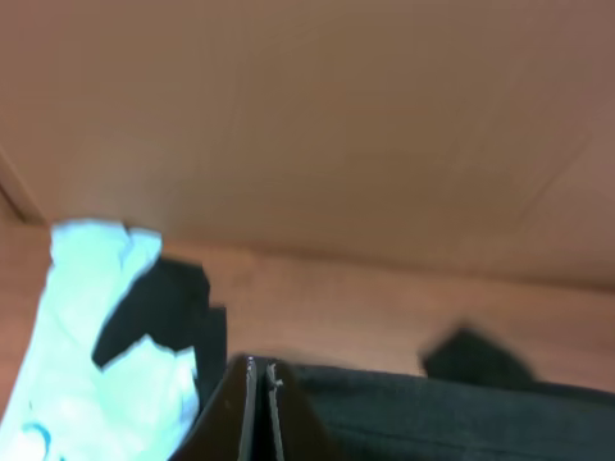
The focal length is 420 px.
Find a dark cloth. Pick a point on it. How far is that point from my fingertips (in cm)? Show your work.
Where the fingertips would meet: at (261, 378), depth ~ 9.5 cm
Dark cloth: at (163, 311), depth ~ 68.8 cm
Ahead = object depth - fingertip depth = 68.8 - 9.5 = 59.3 cm
Right of the fingertips ~ -16.8 cm
Down from the fingertips ~ 9.9 cm
Distance = sqrt(ahead**2 + right**2 + down**2) = sqrt(59.3**2 + (-16.8)**2 + 9.9**2) = 62.4 cm
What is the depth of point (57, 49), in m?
0.49
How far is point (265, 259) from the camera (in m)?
0.79
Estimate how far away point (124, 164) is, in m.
0.64
